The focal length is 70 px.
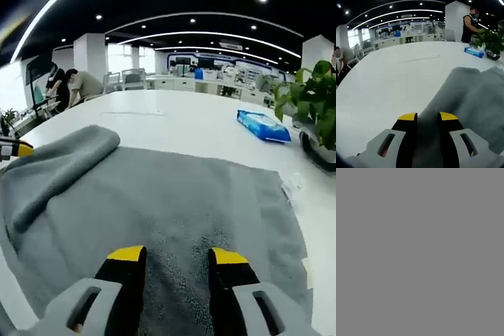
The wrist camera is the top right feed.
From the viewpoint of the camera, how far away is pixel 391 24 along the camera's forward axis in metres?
4.003

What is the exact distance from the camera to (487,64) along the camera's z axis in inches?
12.11

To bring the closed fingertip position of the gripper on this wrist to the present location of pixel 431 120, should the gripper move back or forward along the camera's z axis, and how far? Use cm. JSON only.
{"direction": "back", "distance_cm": 2.0}

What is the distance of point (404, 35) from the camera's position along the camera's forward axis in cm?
235.6

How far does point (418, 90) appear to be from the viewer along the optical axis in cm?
20.2

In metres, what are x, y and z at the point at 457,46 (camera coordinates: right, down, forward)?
(0.376, -0.383, 0.622)

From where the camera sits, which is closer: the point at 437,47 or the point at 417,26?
the point at 437,47

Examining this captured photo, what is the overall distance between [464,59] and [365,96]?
0.500 meters

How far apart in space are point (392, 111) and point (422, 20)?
21.657ft

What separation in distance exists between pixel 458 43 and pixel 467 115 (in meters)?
1.009

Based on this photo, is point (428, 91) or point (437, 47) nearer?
point (428, 91)

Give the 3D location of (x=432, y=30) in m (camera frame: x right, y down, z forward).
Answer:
(0.497, -2.299, 2.541)

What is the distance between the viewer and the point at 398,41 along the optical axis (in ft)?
6.599

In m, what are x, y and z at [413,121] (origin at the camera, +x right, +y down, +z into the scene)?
(-0.008, 0.046, 0.083)

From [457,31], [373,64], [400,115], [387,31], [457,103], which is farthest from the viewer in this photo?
[387,31]

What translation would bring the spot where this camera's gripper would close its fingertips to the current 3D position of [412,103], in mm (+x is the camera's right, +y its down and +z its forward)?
(-26, -1, 45)

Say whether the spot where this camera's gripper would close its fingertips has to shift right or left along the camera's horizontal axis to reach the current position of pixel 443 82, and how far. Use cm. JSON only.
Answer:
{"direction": "right", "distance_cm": 6.2}

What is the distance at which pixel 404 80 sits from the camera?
238mm

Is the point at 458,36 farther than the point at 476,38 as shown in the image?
Yes

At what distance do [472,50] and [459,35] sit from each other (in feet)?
8.639

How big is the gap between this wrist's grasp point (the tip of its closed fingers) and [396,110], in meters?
0.072

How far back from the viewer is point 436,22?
4422mm

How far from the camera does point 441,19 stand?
3.924 metres

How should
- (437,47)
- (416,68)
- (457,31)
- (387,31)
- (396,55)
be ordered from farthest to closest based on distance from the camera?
1. (387,31)
2. (457,31)
3. (437,47)
4. (396,55)
5. (416,68)

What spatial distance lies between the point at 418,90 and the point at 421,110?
0.205 ft

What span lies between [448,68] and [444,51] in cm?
25.9

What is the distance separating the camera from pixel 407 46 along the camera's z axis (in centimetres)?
66.2
